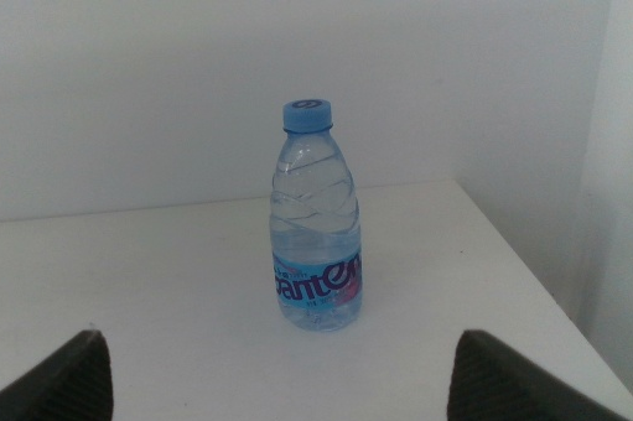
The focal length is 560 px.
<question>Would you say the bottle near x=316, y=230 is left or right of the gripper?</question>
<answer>Compared with the jaws, the bottle near x=316, y=230 is off to the right.</answer>
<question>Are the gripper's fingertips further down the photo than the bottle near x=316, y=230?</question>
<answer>Yes.</answer>
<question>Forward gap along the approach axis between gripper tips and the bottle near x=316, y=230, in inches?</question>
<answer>The axial distance from the jaws to the bottle near x=316, y=230 is 9.8 in.</answer>
